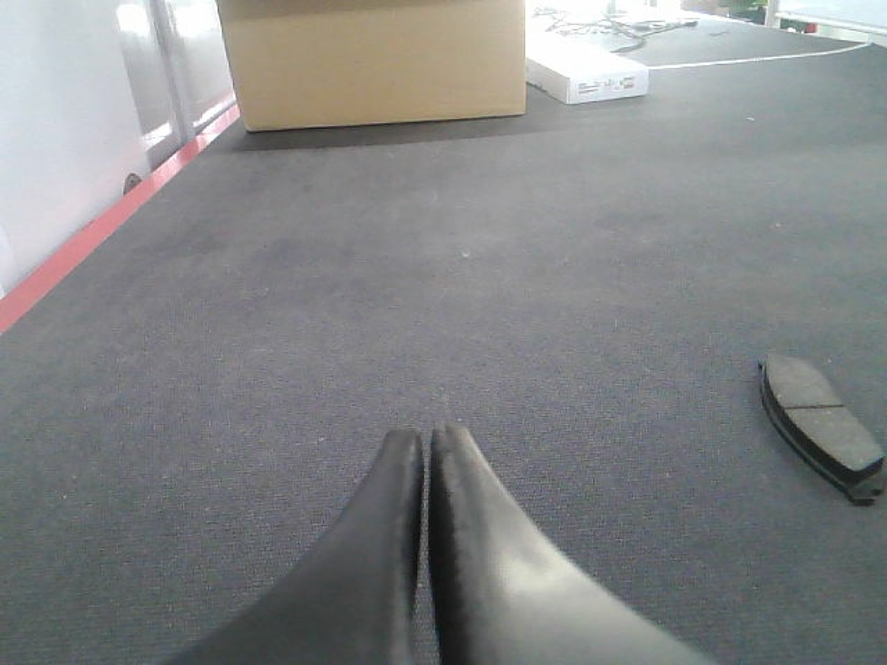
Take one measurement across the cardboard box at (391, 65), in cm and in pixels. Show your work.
Real size ≈ 45.8 cm
Endpoints: (230, 65), (524, 65)
Size in pixels = 524 - 230 = 294 px
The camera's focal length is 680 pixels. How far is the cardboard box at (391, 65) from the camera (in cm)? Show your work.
Distance from the camera = focal length × real size / size in pixels = 680 × 45.8 / 294 = 105.9 cm
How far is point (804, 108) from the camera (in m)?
1.00
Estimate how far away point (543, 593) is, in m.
0.07
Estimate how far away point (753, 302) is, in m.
0.49
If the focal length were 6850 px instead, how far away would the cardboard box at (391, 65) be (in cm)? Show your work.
Distance from the camera = focal length × real size / size in pixels = 6850 × 45.8 / 294 = 1067.1 cm
